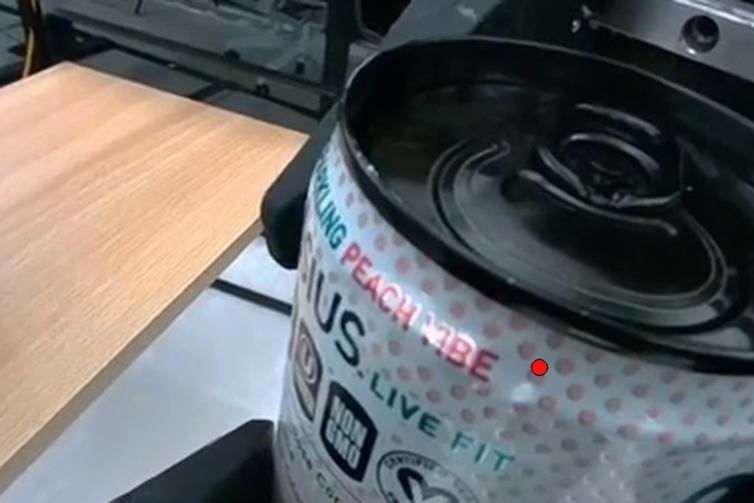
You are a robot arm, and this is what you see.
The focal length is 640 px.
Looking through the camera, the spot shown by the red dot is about 5.6 cm away.
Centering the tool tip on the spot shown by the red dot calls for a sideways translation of 0.4 cm to the right.
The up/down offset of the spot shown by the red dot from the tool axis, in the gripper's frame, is 3.3 cm up.
